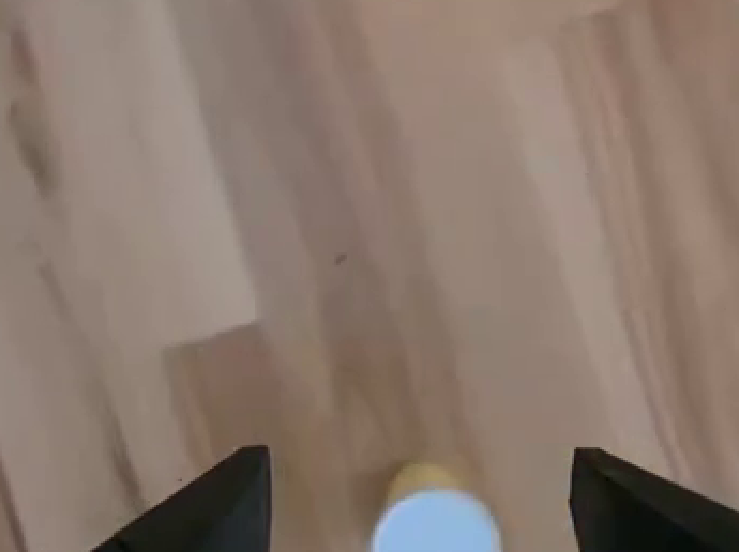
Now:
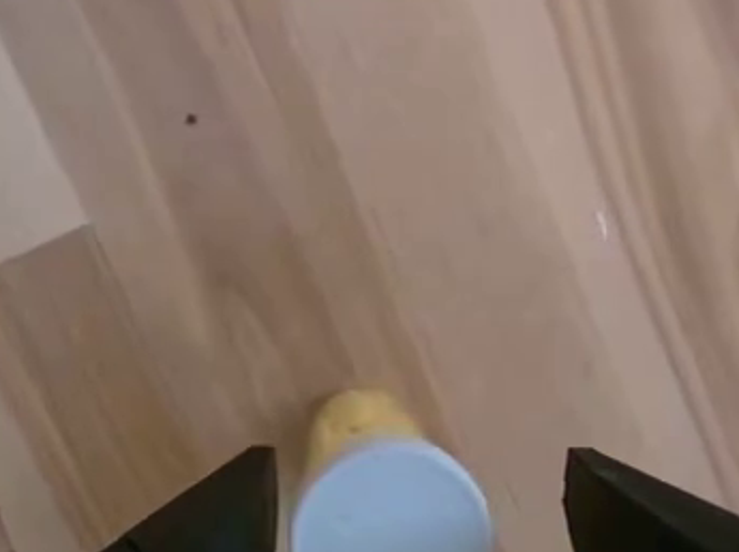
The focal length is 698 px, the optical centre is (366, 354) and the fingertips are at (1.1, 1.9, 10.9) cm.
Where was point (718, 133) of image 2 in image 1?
[721, 305]
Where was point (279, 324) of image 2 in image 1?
[380, 409]
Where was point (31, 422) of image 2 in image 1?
[201, 459]
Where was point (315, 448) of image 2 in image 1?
[389, 495]
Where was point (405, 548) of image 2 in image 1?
out of view
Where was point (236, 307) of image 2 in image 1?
[352, 393]
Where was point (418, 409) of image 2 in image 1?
[472, 482]
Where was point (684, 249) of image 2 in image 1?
[689, 388]
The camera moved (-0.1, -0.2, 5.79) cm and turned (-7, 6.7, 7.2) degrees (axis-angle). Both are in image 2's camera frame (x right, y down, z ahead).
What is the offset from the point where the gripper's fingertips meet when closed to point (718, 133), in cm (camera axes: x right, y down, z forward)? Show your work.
In image 1: (721, 305)
Lens distortion: small
With the camera's turn undone = (721, 305) rotated by (7, -6.7, -7.2) degrees = (616, 185)
Disparity in x = 616 − 718 = -102 px
Pixels from centre = 616 − 366 = 250 px
Depth = (focal length × move right − pixels from centre × move ahead) ÷ disparity = (698 × (-0.1) − 250 × 5.79) ÷ (-102) = (-69.8 − 1447.5) ÷ (-102) = -1517.3 ÷ (-102) = 14.9 cm
Right of the camera = (x − centre x) × depth ÷ focal length = (718 − 366) × 14.9 ÷ 698 = 7.5 cm
Down from the camera = (y − centre y) × depth ÷ focal length = (133 − 354) × 14.9 ÷ 698 = -4.7 cm
Offset = (right, down, depth) − fingertips = (7.5, -4.7, 14.9) − (1.1, 1.9, 10.9) = (6.4, -6.6, 4.0) cm
Would the fingertips close on that exact spot? no
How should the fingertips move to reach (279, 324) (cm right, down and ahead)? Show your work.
In image 1: (380, 409)
Lens distortion: small
With the camera's turn undone = (380, 409) rotated by (7, -6.7, -7.2) degrees = (300, 327)
Disparity in x = 300 − 279 = 21 px
Pixels from centre = 300 − 366 = -66 px
Depth = (focal length × move right − pixels from centre × move ahead) ÷ disparity = (698 × (-0.1) − (-66) × 5.79) ÷ 21 = (-69.8 − (-382.14)) ÷ 21 = 312.34 ÷ 21 = 14.9 cm
Right of the camera = (x − centre x) × depth ÷ focal length = (279 − 366) × 14.9 ÷ 698 = -1.9 cm
Down from the camera = (y − centre y) × depth ÷ focal length = (324 − 354) × 14.9 ÷ 698 = -0.6 cm
Offset = (right, down, depth) − fingertips = (-1.9, -0.6, 14.9) − (1.1, 1.9, 10.9) = (-3.0, -2.5, 4.0) cm
Would the fingertips close on that exact spot? no
